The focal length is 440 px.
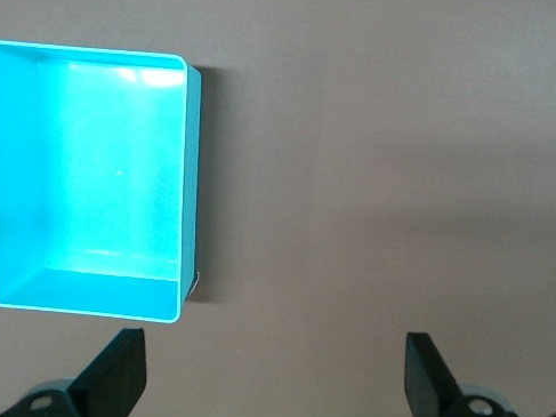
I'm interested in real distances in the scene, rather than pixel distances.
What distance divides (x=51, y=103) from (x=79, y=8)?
0.13m

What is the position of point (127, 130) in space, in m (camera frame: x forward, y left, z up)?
(0.608, 0.204, 0.106)

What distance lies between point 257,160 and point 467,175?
287mm

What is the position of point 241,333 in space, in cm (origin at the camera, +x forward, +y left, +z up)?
(66.9, 5.3, -18.4)

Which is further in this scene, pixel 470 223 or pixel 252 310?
pixel 252 310

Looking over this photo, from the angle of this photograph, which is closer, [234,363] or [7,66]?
[7,66]

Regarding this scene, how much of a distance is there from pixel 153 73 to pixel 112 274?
29.3 cm

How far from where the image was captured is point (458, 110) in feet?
1.86

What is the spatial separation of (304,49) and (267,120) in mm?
104

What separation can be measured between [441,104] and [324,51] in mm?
169

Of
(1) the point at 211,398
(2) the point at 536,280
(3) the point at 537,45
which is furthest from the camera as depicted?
(1) the point at 211,398

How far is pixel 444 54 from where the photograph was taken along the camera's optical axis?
0.55m

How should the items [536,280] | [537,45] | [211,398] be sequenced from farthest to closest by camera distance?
1. [211,398]
2. [536,280]
3. [537,45]

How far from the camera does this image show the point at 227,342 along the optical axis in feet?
2.21

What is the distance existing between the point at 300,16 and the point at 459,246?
0.38m

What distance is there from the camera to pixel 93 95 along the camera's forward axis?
60.0 cm

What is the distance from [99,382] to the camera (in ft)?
0.40

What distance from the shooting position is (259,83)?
0.58m

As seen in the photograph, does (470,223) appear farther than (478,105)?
Yes

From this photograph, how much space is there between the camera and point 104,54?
0.50 meters

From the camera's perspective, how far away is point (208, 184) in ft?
2.03

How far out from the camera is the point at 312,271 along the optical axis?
25.11 inches

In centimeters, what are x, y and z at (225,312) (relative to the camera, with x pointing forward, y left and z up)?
(66.4, 7.6, -15.2)
